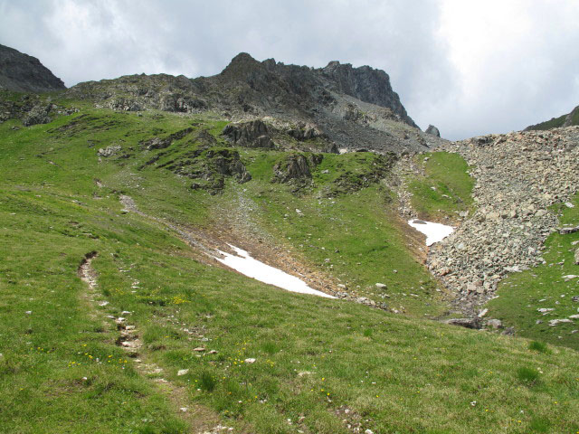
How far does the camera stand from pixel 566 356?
14875 millimetres

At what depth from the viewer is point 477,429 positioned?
905 cm

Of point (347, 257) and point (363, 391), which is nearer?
point (363, 391)

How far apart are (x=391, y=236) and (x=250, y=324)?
39518 mm

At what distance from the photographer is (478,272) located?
1531 inches

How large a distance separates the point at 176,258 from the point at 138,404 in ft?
79.2

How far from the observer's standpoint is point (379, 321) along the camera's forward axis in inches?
798

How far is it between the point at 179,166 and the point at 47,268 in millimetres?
59356

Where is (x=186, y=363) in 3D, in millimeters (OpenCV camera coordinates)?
(-4021, 5757, 12195)

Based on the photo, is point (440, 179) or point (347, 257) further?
point (440, 179)

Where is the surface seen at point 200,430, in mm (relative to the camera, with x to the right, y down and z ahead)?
(-2510, 6028, 8773)

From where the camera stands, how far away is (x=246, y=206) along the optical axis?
63406 mm

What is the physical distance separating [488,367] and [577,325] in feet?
60.8

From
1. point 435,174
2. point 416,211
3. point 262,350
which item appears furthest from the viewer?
point 435,174

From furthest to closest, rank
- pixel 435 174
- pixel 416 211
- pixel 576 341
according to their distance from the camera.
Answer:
pixel 435 174, pixel 416 211, pixel 576 341

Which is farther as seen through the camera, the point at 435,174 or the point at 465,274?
the point at 435,174

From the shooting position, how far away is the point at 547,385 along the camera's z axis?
11.7 meters

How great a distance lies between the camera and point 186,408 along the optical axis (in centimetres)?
968

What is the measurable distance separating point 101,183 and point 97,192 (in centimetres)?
612

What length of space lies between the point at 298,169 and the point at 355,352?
65377 mm

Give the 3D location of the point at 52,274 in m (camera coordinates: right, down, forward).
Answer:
(-15.54, 3.77, 20.45)

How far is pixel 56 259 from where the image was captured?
2297 cm

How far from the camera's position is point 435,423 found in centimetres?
915
